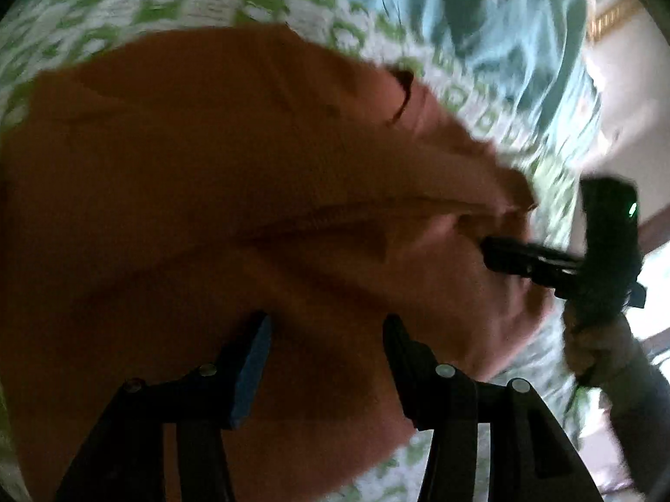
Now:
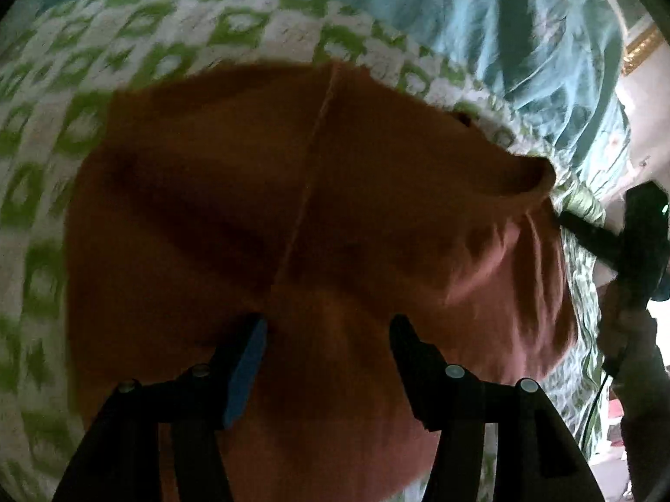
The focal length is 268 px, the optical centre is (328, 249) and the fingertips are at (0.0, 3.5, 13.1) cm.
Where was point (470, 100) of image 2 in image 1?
[413, 55]
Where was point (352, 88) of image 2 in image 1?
[280, 47]
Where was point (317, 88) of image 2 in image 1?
[243, 50]
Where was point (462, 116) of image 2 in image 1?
[404, 70]
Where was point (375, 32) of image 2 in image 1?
out of view
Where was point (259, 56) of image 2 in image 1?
[180, 26]
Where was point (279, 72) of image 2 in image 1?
[200, 38]
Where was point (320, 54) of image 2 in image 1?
[241, 17]
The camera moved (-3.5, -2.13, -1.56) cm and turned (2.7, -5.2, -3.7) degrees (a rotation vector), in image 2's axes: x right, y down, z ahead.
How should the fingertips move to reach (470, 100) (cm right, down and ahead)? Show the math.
Match in image 1: (413, 55)
Lens distortion: too large to triangulate
Depth ~ 21.9 cm
Right of the camera ~ 14.9 cm
Down from the camera ~ -15.7 cm
From the fingertips = (right, down, depth) - fingertips = (14.9, -15.7, 21.9) - (0.0, 3.5, 13.1) = (14.9, -19.2, 8.8) cm
Would the fingertips close on that exact spot? no
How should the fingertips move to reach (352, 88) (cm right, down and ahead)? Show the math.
Match in image 1: (280, 47)
Lens distortion: too large to triangulate
Depth ~ 15.3 cm
Right of the camera ~ 1.6 cm
Down from the camera ~ -10.6 cm
From the fingertips = (right, down, depth) - fingertips = (1.6, -10.6, 15.3) - (0.0, 3.5, 13.1) = (1.6, -14.1, 2.2) cm
Would the fingertips close on that exact spot? no
